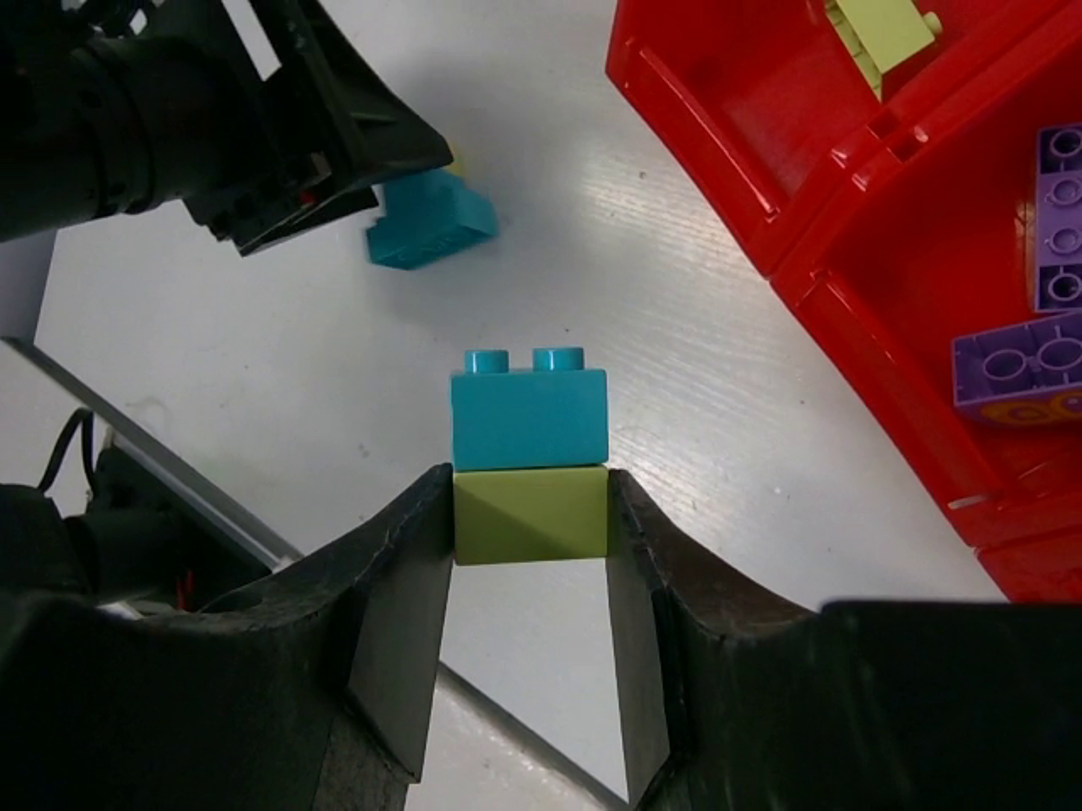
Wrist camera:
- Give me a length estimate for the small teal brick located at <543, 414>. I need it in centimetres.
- Approximately 3 cm.
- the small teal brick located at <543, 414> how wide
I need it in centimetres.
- Approximately 2 cm.
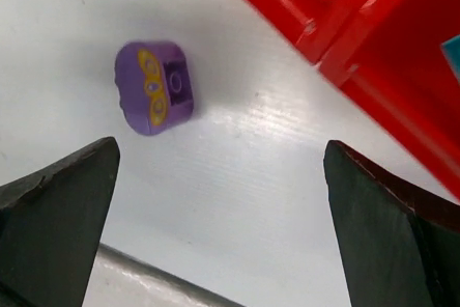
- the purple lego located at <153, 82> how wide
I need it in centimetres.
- Approximately 5 cm.
